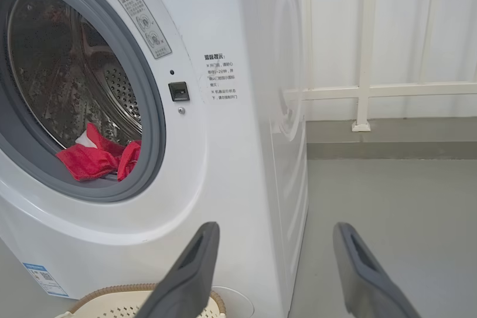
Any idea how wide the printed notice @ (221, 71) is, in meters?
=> 0.029 m.
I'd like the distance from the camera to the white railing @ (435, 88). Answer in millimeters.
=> 878 mm.
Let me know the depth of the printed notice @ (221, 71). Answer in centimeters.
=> 27.7 cm.
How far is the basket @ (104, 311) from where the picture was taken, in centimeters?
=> 49.0 cm.
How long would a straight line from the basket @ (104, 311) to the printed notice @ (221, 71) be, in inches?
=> 18.0 in.
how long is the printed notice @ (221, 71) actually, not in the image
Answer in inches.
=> 1.8 in.
